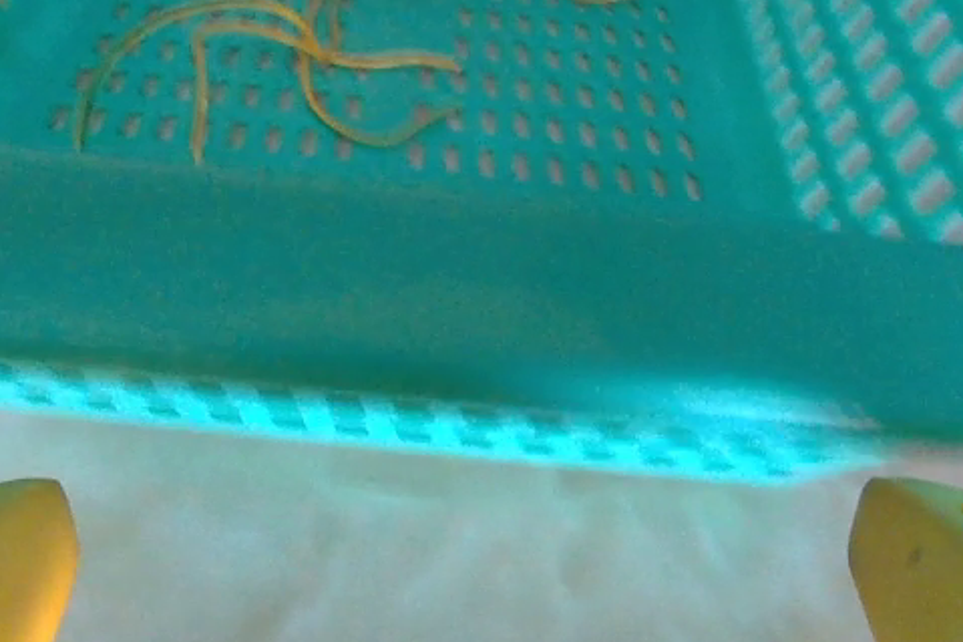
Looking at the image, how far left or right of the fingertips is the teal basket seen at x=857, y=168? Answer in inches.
Right by 3.3 in

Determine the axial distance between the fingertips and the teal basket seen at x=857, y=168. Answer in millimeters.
88 mm

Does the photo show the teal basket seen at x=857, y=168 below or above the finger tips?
Above

